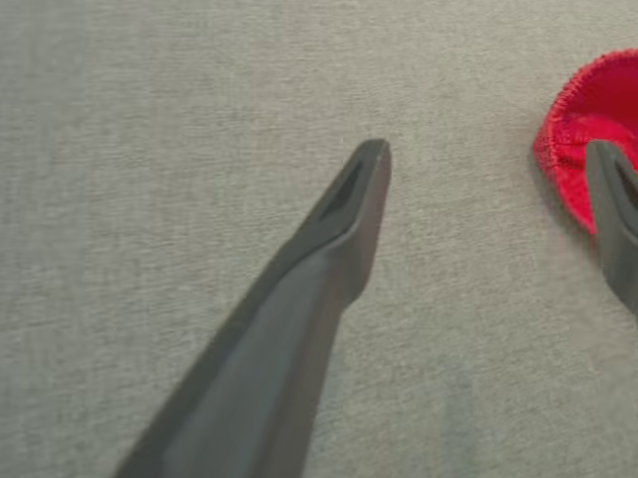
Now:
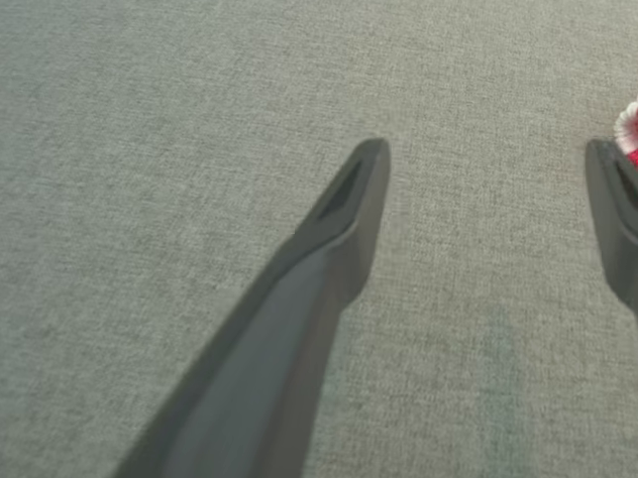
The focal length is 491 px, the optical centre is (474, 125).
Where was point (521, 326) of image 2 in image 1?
[78, 261]
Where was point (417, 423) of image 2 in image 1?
out of view
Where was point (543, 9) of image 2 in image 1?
out of view
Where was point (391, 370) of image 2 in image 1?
out of view
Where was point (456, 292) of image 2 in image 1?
[11, 251]
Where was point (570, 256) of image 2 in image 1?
[135, 189]
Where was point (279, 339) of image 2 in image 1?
on the gripper
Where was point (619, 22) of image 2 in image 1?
out of view
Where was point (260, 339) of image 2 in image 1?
on the gripper
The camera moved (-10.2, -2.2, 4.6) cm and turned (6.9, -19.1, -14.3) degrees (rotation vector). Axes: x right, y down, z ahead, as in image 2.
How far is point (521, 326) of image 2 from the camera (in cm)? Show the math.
In image 1: (78, 261)
Lens distortion: too large to triangulate
Depth by eye ≈ 15.2 cm
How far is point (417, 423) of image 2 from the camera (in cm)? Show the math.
In image 1: out of view, so can't triangulate
Depth by eye ≈ 13.1 cm
